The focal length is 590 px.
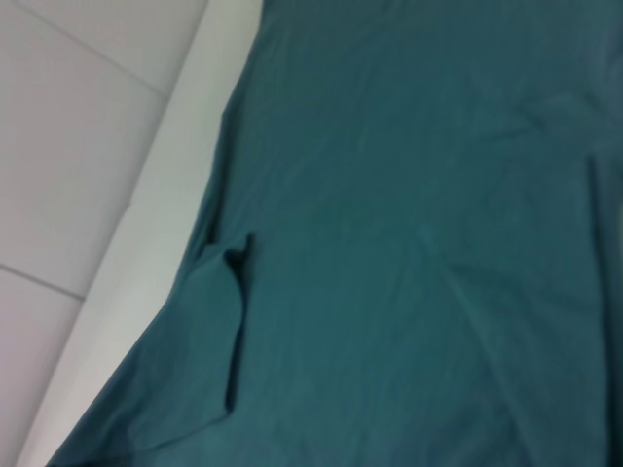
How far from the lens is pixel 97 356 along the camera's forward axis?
0.75 meters

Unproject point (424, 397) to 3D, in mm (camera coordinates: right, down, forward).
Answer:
(53, 80, 293)

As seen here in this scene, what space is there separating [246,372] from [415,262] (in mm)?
166

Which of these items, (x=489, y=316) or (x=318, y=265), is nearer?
(x=489, y=316)

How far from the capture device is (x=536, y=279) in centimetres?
27.0

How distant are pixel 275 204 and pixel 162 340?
0.17 metres

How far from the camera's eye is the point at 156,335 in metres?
0.57

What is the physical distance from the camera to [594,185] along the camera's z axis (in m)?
0.27

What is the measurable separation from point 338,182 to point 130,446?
294 mm

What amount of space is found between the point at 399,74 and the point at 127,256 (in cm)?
53.3

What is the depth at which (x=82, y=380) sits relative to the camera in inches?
29.75

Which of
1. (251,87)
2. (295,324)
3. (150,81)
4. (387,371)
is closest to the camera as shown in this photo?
(387,371)

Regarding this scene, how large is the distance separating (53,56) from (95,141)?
0.474 feet

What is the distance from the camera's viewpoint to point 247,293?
0.49 m

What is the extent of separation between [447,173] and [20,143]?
764 mm

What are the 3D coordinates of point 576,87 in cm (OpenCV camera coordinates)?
(13.2, -7.6, 30.3)

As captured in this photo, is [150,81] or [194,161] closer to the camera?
[194,161]

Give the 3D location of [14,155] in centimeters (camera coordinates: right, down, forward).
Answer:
(-45.4, -12.1, 89.3)

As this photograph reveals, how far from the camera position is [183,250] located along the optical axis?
0.67 meters

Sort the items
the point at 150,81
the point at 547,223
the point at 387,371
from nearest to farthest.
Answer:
the point at 547,223 < the point at 387,371 < the point at 150,81

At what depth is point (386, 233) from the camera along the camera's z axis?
14.86 inches

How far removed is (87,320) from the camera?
860mm

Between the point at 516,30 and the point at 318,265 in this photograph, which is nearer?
the point at 516,30
